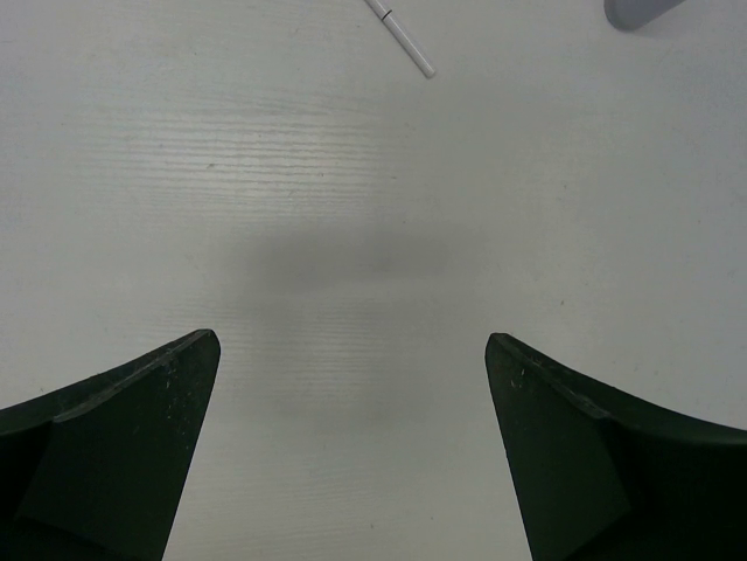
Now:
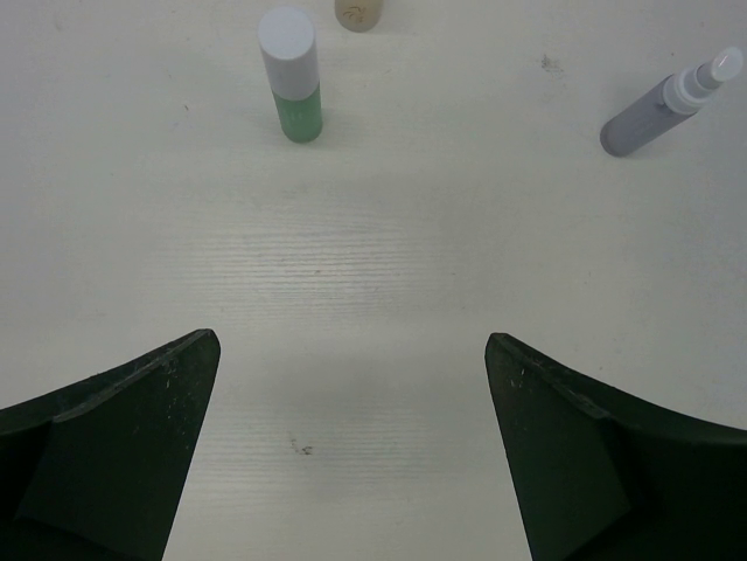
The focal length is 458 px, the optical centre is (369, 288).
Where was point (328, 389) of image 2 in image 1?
[228, 319]
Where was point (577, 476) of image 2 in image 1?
on the gripper
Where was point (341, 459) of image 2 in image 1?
[245, 402]
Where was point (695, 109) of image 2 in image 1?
out of view
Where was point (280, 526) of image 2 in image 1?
hidden
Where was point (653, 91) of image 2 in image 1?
out of view
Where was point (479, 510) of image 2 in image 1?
[407, 456]
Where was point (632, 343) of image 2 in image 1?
[602, 273]
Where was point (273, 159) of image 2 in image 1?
out of view
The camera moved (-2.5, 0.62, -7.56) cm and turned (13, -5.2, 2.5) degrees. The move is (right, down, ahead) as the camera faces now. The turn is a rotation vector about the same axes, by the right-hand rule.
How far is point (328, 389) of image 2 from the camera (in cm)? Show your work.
Match in image 1: (228, 319)
Lens distortion: small
Corrected for the turn = (228, 319) rotated by (-13, 5.2, -2.5) degrees = (271, 430)
Parallax in x = 271 - 328 = -57 px
Pixels from centre = 271 - 369 = -98 px
Depth = (focal length * move right - pixels from centre * move ahead) / parallax = (458 * (-2.5) - (-98) * (-7.56)) / (-57) = (-1145 - 740.88) / (-57) = -1885.88 / (-57) = 33.1 cm
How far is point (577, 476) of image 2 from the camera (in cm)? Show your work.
Match in image 1: it moves with the camera, so can't triangulate
Depth by eye ~ 8.6 cm
